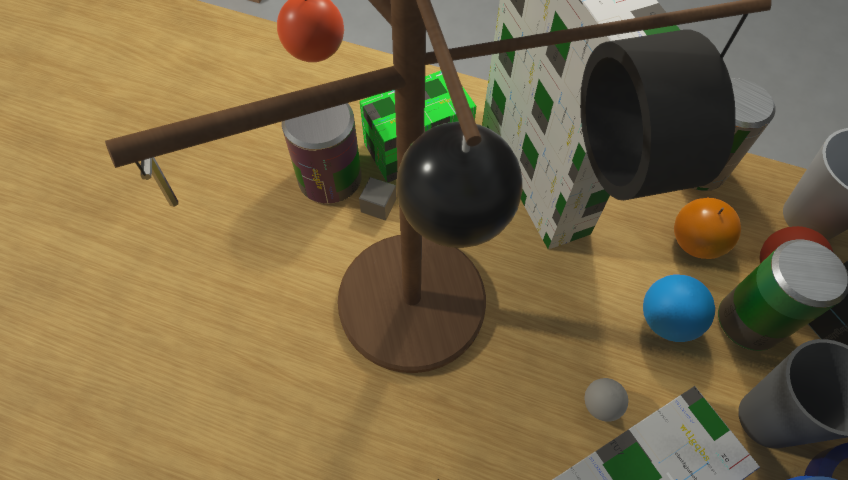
In this picture, how far from the camera is the ball at 606,399?
approximately 57.8 cm

Checking: how far is the hex key at 159,177 from my camera right now?
approximately 34.0 cm

I need to know which is nearer the camera, pixel 641,165 or pixel 740,451.
pixel 641,165

Compute the norm of the vector from the hex key at 159,177 to the ball at 606,399.
approximately 43.0 cm

Which object, pixel 411,211 or pixel 530,165, has more distance to the camera?
pixel 530,165

Work out how far pixel 733,321 is from the camera's viewpoint.
approximately 62.7 cm

